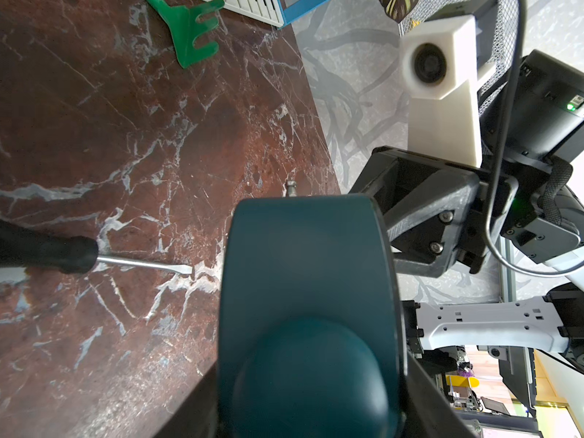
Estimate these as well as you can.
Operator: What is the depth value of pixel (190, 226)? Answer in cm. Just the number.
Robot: 23.5
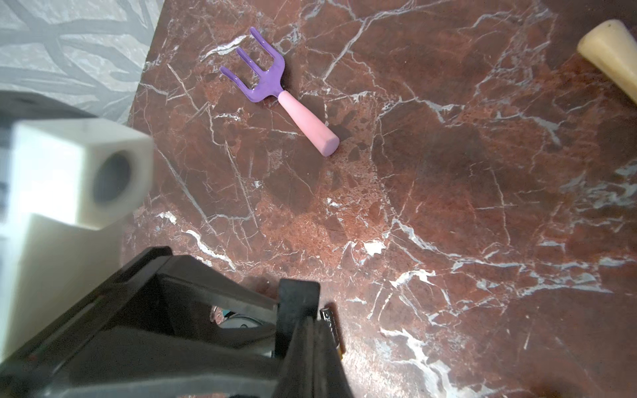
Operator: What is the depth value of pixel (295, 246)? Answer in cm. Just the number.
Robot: 27.9
